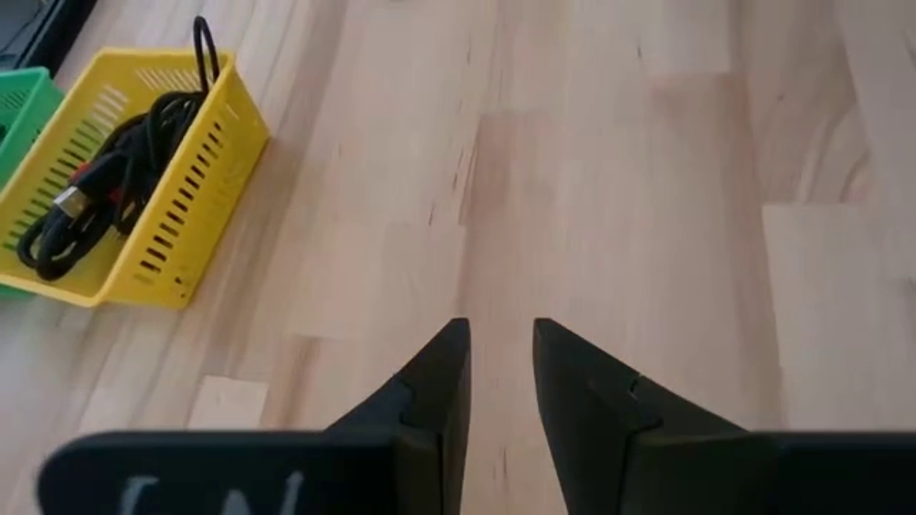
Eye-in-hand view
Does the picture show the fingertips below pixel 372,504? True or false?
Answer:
False.
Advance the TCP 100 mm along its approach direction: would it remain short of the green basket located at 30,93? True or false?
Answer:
True.
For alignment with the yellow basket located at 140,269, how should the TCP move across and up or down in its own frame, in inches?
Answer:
6.6 in to the left / 1.0 in down.
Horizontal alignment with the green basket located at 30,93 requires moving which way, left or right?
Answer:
Left.
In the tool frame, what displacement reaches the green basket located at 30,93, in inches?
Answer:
11.9 in to the left / 2.2 in up / 9.2 in forward.
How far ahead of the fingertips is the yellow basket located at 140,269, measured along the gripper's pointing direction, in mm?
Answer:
115 mm.
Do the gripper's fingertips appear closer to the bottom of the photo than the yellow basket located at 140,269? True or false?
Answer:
True.
